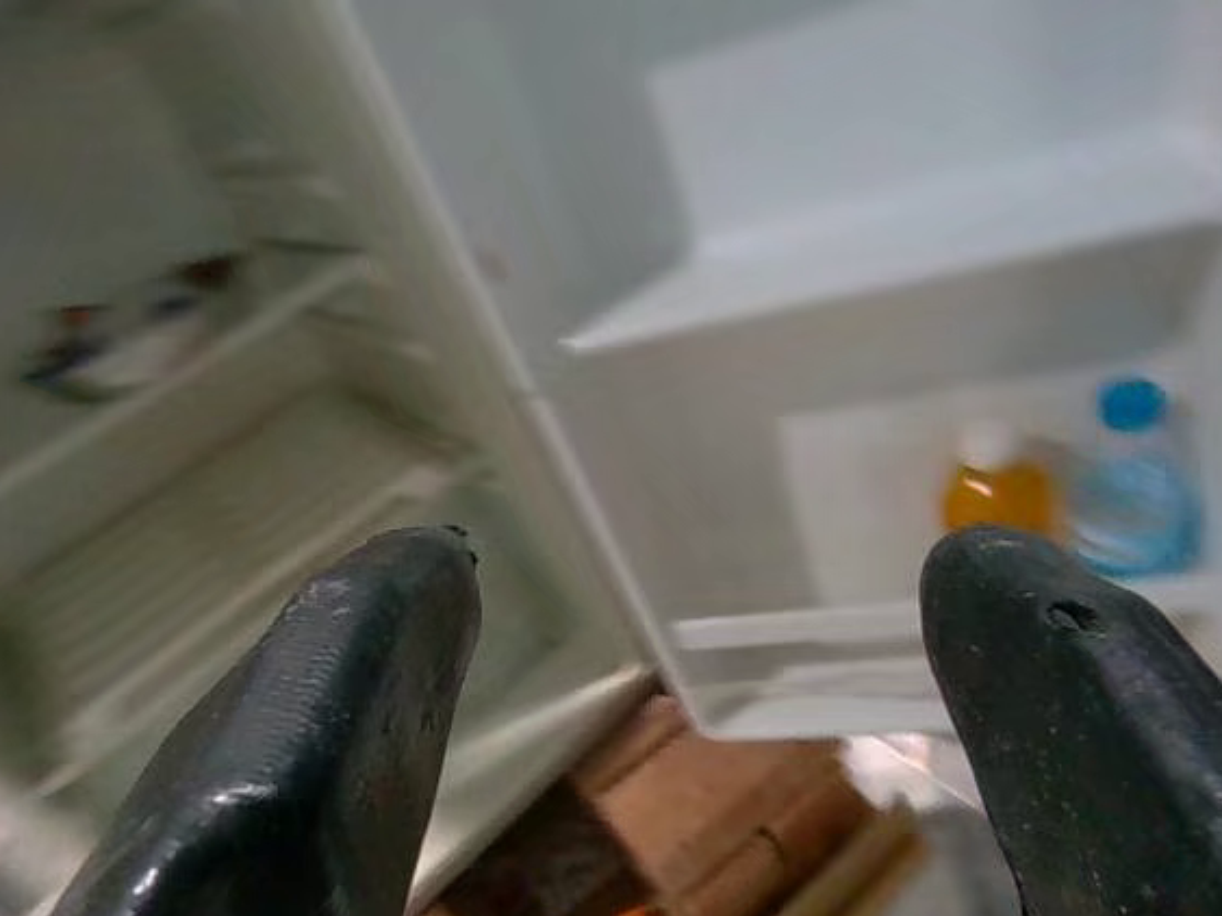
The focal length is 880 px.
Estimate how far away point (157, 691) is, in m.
0.595
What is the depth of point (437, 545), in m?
0.090
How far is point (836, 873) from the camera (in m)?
0.794
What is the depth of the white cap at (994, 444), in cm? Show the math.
Actual size ~ 3.4 cm
Edges: (958, 444), (1021, 444)
Apparent size = 1021 - 958 = 63 px
Distance = focal length * actual size / apparent size = 880 * 3.4 / 63 = 47.5 cm
